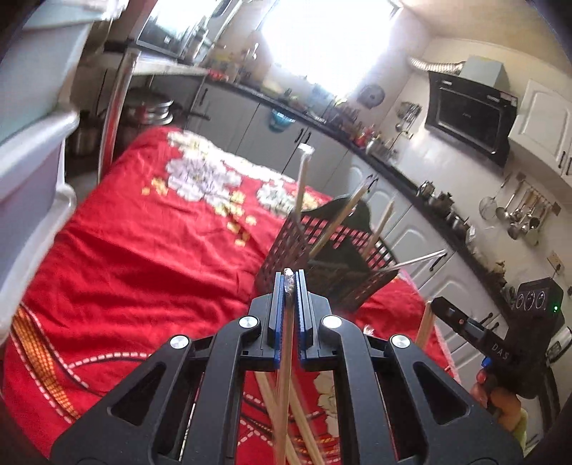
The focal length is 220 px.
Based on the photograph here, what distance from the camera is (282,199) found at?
509mm

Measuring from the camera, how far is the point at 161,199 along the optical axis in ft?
1.055

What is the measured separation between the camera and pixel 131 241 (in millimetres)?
226

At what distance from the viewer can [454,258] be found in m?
0.809

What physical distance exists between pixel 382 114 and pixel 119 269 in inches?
102.05

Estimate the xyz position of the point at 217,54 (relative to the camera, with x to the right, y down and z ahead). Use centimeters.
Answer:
(-56.5, -146.4, 135.8)

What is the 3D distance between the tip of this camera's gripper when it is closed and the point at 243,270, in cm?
18.5

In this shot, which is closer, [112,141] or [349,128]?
[112,141]

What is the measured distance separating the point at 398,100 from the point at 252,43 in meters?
1.651

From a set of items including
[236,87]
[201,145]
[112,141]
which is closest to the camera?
[112,141]

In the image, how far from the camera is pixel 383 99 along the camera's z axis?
191.2 centimetres

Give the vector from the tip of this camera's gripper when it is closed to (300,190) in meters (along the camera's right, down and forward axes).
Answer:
(0.018, -0.079, 0.119)

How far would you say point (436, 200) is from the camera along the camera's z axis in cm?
106.1

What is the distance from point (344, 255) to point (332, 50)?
2244 mm

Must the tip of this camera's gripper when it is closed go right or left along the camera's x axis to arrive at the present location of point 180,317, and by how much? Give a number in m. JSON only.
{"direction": "left", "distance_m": 0.112}

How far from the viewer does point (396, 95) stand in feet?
6.275

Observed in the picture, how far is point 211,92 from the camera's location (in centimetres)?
120.0

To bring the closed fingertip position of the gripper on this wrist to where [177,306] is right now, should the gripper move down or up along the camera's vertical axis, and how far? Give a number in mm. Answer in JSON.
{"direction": "down", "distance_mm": 50}

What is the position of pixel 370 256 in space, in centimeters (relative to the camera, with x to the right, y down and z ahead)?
(13.8, 4.5, 33.7)

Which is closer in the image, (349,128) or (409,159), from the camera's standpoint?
(409,159)

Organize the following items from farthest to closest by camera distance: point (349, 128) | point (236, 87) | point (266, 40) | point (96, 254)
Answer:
point (349, 128) > point (266, 40) > point (236, 87) > point (96, 254)

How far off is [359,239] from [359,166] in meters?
1.403

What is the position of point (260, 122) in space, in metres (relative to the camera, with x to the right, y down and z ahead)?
(-0.173, -0.741, 1.412)

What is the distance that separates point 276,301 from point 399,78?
107.41 inches

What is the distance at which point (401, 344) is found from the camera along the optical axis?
63 millimetres

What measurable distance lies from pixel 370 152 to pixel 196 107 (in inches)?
54.60

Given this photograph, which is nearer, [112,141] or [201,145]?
[112,141]
